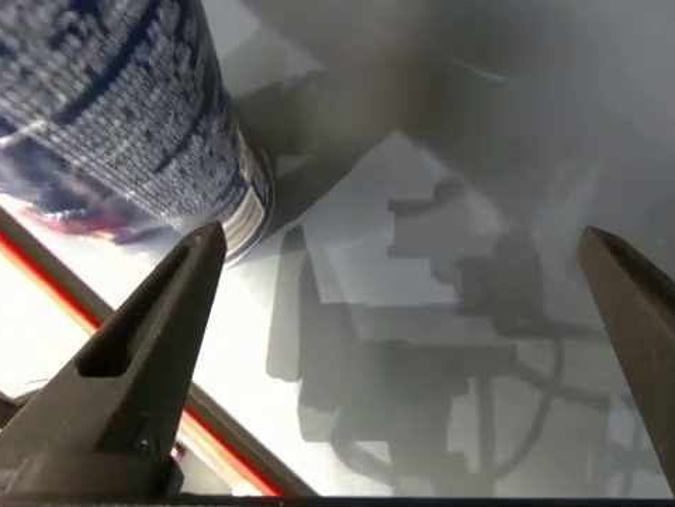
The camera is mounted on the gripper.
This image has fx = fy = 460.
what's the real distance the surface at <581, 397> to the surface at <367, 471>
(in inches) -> 3.9
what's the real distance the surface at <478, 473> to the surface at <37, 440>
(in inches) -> 7.0
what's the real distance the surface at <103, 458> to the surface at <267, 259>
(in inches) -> 5.8
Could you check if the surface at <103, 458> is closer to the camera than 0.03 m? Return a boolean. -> False
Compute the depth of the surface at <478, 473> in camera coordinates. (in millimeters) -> 193
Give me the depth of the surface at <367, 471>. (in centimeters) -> 19.7
